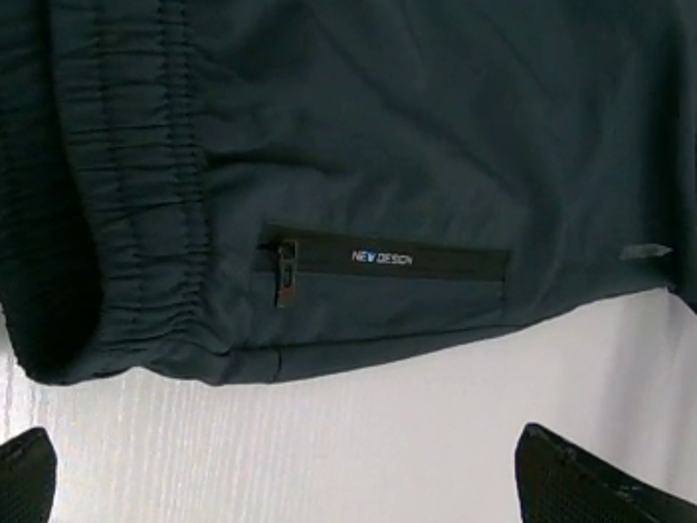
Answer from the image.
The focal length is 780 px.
Input: Find the depth of the point at [442, 518].
[1] 20.7 inches
[2] 14.5 inches
[3] 10.1 inches
[4] 29.5 inches
Output: [2] 14.5 inches
Input: What depth does the camera see the waistband at [76, 123] at?
[1] 3.0 inches
[2] 7.3 inches
[3] 4.7 inches
Output: [2] 7.3 inches
Input: Nearer to camera: the point at [68, 258], or the point at [602, 88]?
[1] the point at [602, 88]
[2] the point at [68, 258]
Output: [2] the point at [68, 258]
